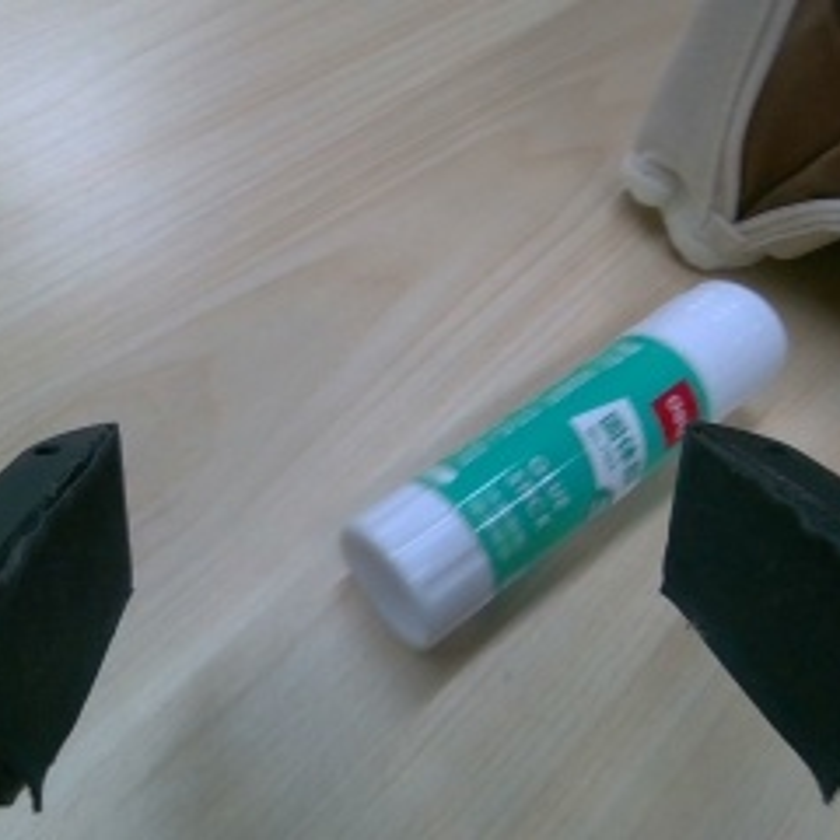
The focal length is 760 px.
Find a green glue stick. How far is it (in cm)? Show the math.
Location: (467, 526)
Edge pixels: (533, 403), (610, 507)
Apparent span = sqrt((610 - 533)^2 + (507 - 403)^2) = 129 px
Real span: about 2.3 cm
Depth = focal length * real span / apparent span = 760 * 2.3 / 129 = 13.6 cm
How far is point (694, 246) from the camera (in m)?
0.188
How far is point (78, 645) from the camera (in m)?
0.083
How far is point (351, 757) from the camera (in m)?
0.131
